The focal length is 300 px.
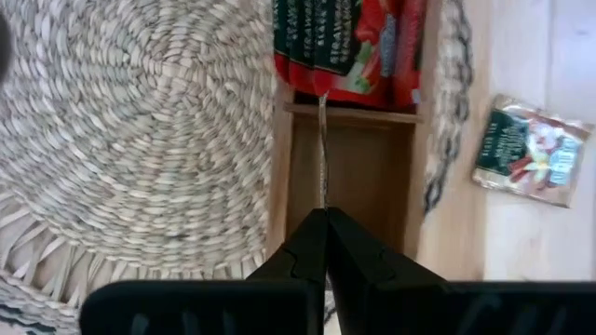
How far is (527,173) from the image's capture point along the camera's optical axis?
8.30 inches

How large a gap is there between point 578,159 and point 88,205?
334 mm

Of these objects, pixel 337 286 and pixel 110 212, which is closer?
pixel 337 286

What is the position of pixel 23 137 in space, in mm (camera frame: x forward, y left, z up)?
(179, 165, 20)

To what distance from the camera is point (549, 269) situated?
8.81 inches

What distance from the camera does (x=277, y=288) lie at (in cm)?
3.5

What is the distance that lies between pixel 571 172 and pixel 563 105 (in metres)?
0.049

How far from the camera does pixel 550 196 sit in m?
0.214

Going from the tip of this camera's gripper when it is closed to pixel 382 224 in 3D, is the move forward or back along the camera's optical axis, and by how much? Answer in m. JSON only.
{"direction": "forward", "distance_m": 0.050}

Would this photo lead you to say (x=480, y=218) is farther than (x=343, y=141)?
Yes

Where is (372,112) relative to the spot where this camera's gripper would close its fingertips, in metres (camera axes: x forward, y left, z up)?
(0.034, -0.024, 0.047)

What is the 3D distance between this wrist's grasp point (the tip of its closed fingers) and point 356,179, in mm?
48

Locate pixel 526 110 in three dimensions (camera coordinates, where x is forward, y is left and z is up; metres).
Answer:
(0.211, -0.161, 0.043)

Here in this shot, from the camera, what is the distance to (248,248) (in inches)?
7.77

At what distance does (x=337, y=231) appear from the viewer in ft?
0.277

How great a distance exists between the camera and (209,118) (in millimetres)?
188

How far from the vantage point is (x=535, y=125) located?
0.210 m

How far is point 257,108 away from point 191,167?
0.183ft

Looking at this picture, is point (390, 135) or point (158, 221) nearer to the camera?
point (390, 135)

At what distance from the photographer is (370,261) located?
67 millimetres

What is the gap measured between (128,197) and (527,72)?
0.930 ft

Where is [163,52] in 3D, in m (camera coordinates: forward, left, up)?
(0.183, 0.083, 0.072)

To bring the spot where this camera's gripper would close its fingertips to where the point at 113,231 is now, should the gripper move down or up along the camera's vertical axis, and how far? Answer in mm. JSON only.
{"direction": "down", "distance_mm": 19}

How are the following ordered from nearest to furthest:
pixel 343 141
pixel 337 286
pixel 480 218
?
pixel 337 286, pixel 343 141, pixel 480 218

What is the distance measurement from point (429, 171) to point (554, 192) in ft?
0.313

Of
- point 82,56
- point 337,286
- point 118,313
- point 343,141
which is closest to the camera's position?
point 118,313

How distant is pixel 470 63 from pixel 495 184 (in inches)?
3.39
